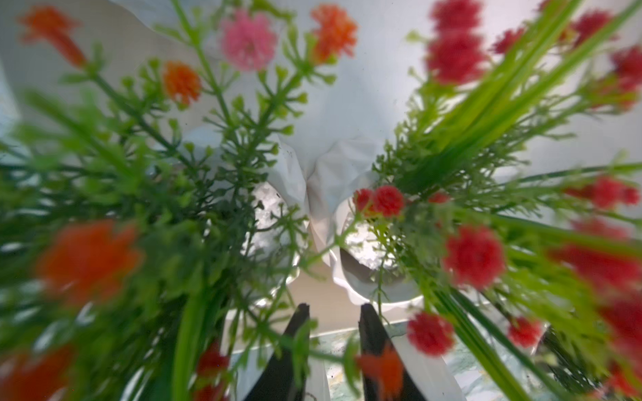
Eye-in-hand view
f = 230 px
<question>What distance separates the surface at (x=308, y=295) from the surface at (x=373, y=80)? (in millimeters) Tell me briefly.</question>
<answer>About 189 mm.</answer>
<question>Of the two, the surface at (x=319, y=145) and the surface at (x=329, y=304), which one is farther back? Tell me briefly.</question>
<answer>The surface at (x=329, y=304), I'd say.</answer>
<question>How far is the surface at (x=360, y=67) from where the picture was taken? (in millimeters) Tell me briefly.</question>
<answer>Looks like 164 mm.</answer>
<question>Work out how far the surface at (x=308, y=295) is from the camera's viewpoint. (in millimeters) Tell me briefly.</question>
<answer>Looks like 227 mm.</answer>
<question>The surface at (x=373, y=80) vs the surface at (x=273, y=358): how much deeper into the scene is the first? (in millimeters) Tell me briefly.</question>
<answer>100 mm behind.</answer>
